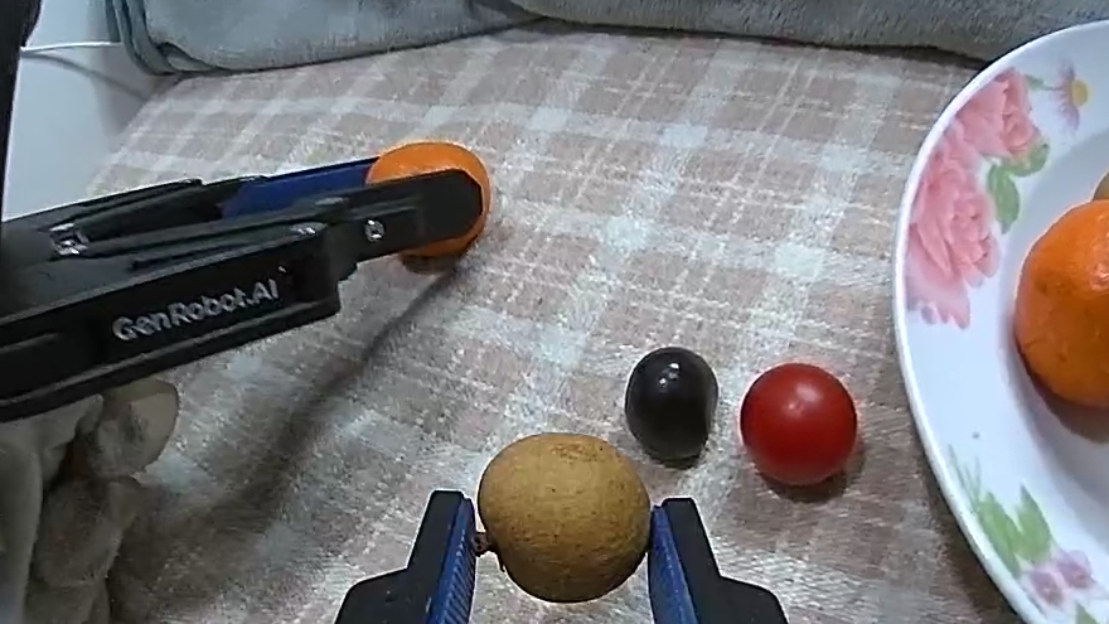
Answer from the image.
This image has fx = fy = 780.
Is the horizontal gap from the flowered white plate at x=1049, y=533 to the right edge bigger than half the image width?
A: yes B: no
=> B
To get the red cherry tomato at x=798, y=424 out of the picture by the shortest sideways route, do I slide it left or right?
A: left B: right
=> B
Which way should the gripper drift, right or left, to steer clear of the red cherry tomato at x=798, y=424?
A: left B: right
=> A
Turn the image a quarter turn anticlockwise: which of the dark grape at x=672, y=397 or the round brown fruit at x=562, y=518 is then nearer the right-hand edge?
A: the dark grape B: the round brown fruit
=> B
For a loop over y counting down from height-1 in top-left-origin pixel coordinates, which is reached first, the round brown fruit at x=562, y=518 or the orange at x=436, y=156?
A: the round brown fruit B: the orange
=> A
